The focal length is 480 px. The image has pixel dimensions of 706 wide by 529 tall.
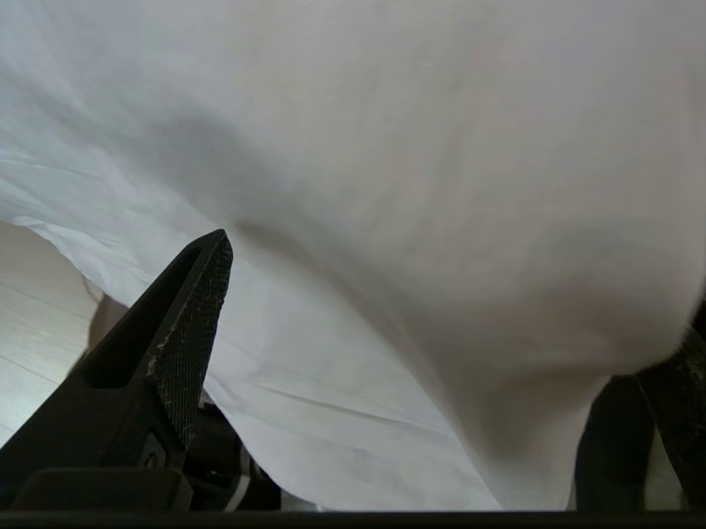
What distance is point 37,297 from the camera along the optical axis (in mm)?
1205

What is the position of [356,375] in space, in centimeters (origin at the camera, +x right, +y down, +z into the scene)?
(0.1, 3.6, 15.5)

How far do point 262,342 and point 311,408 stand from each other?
2.9cm

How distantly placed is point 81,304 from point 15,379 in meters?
0.36

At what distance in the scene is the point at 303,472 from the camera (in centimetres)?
17.5

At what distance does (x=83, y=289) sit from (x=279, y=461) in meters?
1.11

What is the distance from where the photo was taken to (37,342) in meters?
1.23

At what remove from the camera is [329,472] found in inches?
6.79

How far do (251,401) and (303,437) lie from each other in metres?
0.02

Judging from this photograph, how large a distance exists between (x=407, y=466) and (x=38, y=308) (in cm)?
131.5

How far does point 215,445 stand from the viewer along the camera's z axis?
2.309 feet

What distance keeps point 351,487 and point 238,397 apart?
0.171 feet

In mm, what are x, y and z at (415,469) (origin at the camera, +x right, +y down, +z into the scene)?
(22, 71, 164)

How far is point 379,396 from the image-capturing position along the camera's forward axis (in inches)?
6.12

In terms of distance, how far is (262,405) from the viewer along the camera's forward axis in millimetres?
175

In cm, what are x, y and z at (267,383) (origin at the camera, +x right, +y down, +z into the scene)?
(-3.0, 4.2, 17.1)

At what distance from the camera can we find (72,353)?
1.18 meters

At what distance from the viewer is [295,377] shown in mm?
165
